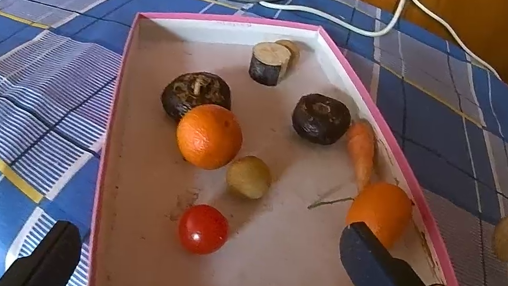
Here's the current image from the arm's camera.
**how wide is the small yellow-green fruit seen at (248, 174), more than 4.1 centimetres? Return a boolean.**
False

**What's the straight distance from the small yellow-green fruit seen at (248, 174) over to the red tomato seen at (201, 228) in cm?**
4.2

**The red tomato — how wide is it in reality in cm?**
2.4

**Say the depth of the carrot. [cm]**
21.0

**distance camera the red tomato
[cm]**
14.9

